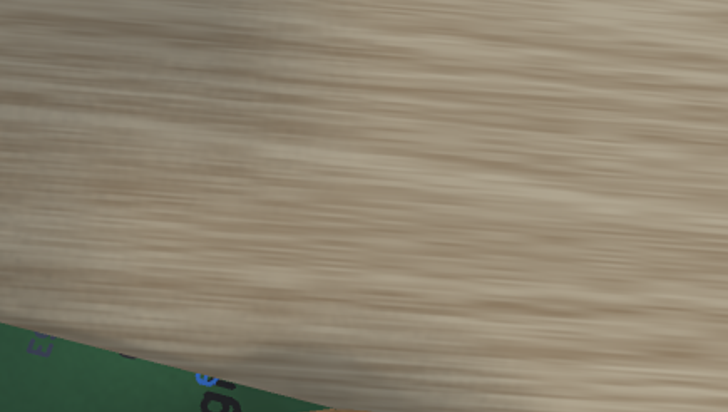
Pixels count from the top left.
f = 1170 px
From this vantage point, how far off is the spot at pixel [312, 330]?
19.4 cm
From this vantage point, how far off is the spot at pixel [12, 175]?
20.3 cm
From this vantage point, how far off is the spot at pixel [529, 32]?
23.0 cm
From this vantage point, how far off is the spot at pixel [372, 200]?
20.8 cm
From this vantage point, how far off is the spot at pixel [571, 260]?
20.6 cm
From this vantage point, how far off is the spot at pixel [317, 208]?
20.6 cm
